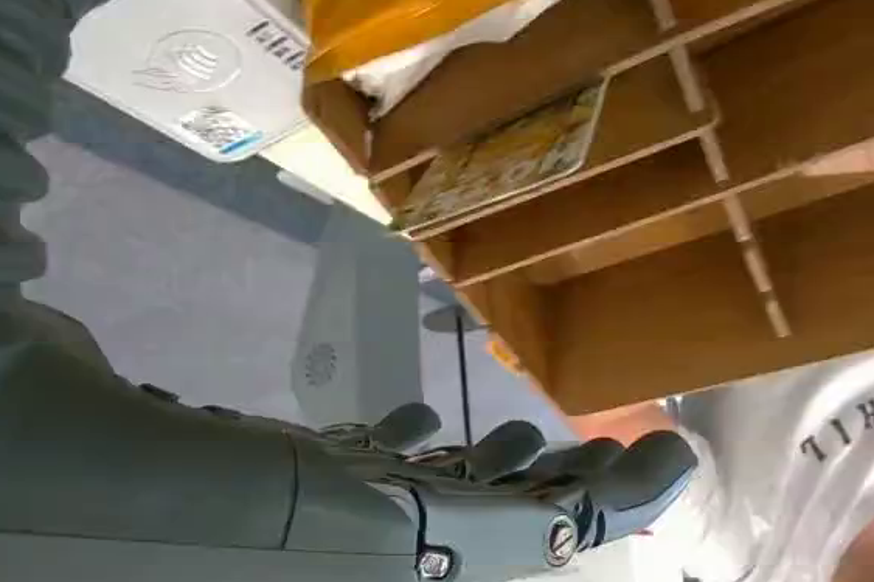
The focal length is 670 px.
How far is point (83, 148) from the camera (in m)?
1.486
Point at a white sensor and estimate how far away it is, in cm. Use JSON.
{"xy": [199, 53], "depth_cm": 23.0}
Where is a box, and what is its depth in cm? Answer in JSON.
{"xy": [828, 244], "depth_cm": 25.9}
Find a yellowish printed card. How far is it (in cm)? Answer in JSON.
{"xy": [511, 159], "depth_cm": 17.1}
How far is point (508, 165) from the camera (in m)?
0.169
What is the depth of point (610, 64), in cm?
18.0
